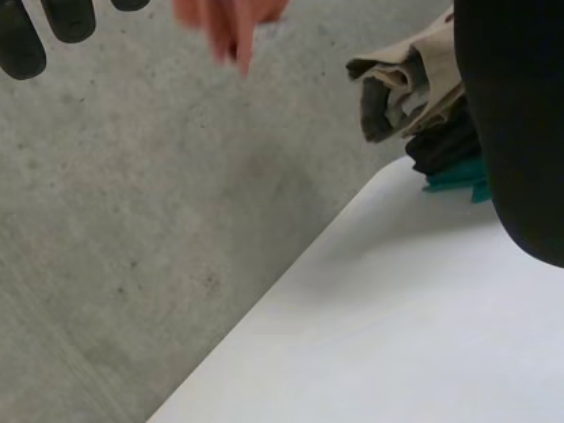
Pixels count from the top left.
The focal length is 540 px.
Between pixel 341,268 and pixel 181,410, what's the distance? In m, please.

Pixel 181,410 lies at a distance from pixel 341,268 of about 0.275 m.

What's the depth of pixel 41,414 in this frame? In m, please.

The camera sees pixel 41,414 at a depth of 0.618 m.

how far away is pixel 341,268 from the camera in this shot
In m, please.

In this image, the depth of pixel 341,268 is roughly 0.731 m.

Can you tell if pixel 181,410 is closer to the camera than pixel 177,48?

Yes

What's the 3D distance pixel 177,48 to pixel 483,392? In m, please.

The actual distance between pixel 177,48 and pixel 483,392 is close to 0.646 m.

